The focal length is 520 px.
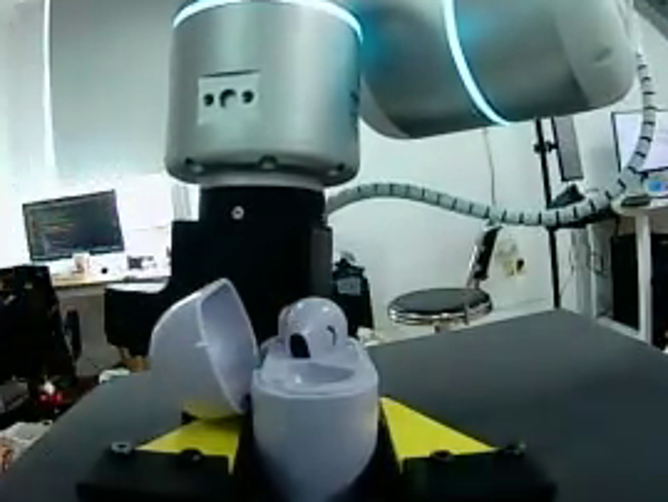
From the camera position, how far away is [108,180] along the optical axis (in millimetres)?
2814

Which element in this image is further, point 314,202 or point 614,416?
point 614,416

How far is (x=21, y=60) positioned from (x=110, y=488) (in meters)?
3.491

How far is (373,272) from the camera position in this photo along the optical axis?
2954mm

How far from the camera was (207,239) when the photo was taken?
0.229 metres

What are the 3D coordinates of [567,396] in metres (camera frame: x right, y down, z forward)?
(0.217, 0.138, 0.441)

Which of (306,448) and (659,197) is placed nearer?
(306,448)

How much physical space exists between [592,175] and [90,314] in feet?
9.742

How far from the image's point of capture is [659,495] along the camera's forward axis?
25.8 centimetres

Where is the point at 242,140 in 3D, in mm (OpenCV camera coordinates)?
(-38, -45, 210)

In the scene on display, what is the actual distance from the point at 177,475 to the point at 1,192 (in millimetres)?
3208

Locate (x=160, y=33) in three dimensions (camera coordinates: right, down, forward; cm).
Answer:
(-102.7, -127.3, 277.9)

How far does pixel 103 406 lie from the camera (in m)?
0.571

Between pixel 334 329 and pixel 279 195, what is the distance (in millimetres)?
128

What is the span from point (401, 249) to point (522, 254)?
76.0cm

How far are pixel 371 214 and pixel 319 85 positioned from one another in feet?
8.952

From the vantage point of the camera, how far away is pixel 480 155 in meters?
2.959

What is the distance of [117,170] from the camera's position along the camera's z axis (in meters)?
2.816

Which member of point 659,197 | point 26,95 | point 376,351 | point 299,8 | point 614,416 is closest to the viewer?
point 299,8

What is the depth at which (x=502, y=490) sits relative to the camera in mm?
77

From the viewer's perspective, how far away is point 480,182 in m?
2.969

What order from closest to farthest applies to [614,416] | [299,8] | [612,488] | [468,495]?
[468,495], [299,8], [612,488], [614,416]

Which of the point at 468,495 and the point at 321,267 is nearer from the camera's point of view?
the point at 468,495
